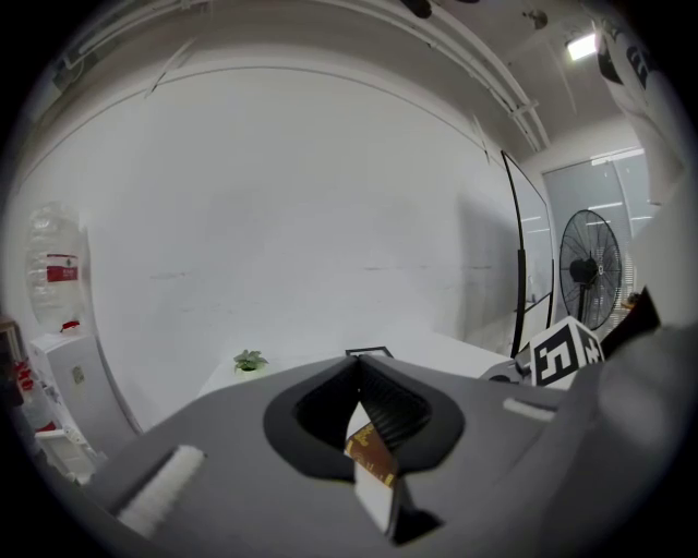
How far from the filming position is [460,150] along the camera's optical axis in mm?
846

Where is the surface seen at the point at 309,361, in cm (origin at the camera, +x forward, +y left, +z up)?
(50.9, 14.2, -28.6)

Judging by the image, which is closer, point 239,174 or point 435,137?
point 239,174

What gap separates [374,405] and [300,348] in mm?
524

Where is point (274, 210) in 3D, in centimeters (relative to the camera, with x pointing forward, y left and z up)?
(50.3, 26.0, 22.4)

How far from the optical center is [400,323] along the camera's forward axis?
681 mm

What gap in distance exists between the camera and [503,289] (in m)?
1.03

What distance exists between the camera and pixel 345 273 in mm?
592

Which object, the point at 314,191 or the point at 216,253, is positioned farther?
the point at 314,191

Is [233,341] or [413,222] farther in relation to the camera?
[413,222]

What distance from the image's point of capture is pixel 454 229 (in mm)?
790

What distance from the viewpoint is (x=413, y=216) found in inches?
27.25

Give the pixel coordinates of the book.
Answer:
[372,459]

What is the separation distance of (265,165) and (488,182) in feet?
4.93

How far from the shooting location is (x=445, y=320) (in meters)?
0.78

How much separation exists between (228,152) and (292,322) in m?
0.68

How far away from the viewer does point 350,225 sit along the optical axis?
0.59 meters

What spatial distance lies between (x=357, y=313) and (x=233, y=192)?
622mm
